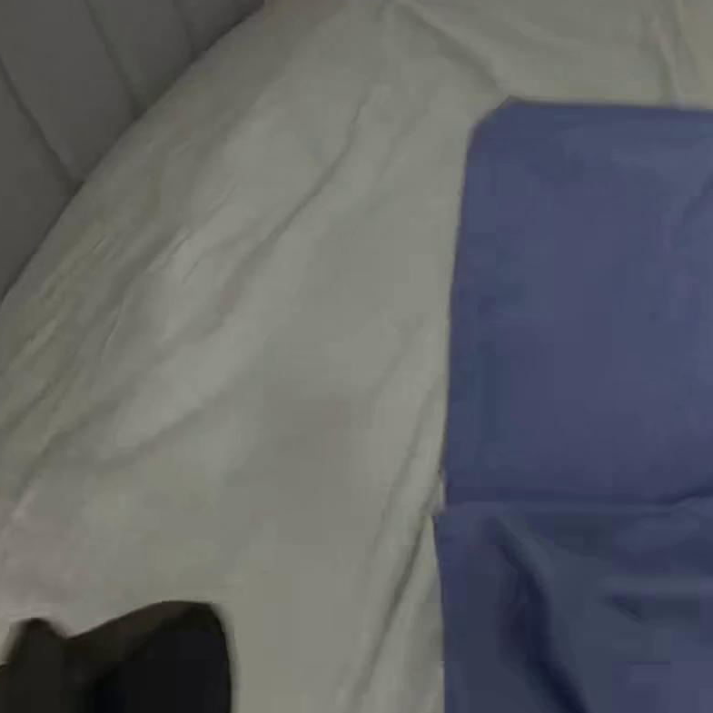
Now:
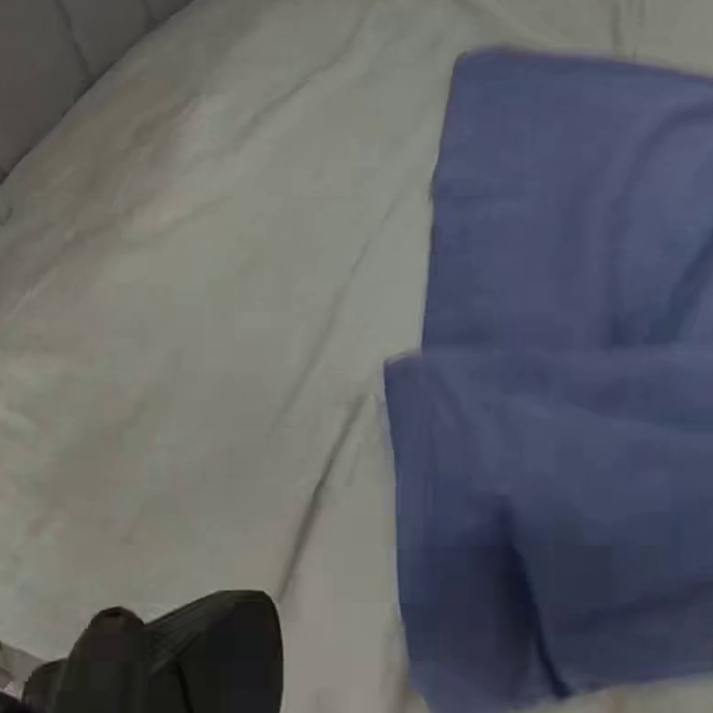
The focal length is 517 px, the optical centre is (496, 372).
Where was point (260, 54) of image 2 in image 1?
[243, 162]
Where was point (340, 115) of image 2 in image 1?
[334, 267]
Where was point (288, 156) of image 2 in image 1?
[276, 337]
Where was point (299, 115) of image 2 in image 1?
[286, 266]
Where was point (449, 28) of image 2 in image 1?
[460, 110]
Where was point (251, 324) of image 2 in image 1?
[256, 603]
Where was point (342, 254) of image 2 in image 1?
[350, 507]
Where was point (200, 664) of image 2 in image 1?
on the gripper
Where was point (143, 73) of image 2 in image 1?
[125, 183]
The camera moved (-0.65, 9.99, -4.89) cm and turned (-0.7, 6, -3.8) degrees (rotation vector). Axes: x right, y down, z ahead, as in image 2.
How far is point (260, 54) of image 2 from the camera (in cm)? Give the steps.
In image 1: (243, 162)
Lens distortion: too large to triangulate
Depth by eye ~ 35.8 cm
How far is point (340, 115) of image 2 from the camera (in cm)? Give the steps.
In image 1: (334, 267)
Lens distortion: too large to triangulate
Depth by eye ~ 29.4 cm
